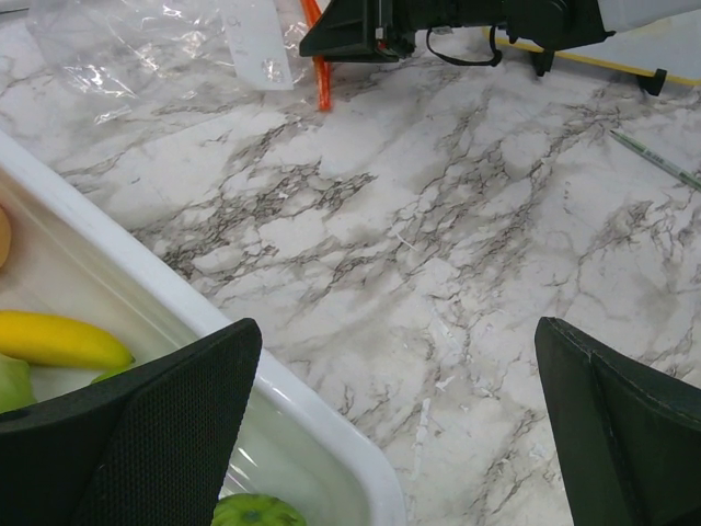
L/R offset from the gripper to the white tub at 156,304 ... left: 126 mm
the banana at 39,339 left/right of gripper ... left
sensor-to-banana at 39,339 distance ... 312 mm
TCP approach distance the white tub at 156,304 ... 58 mm
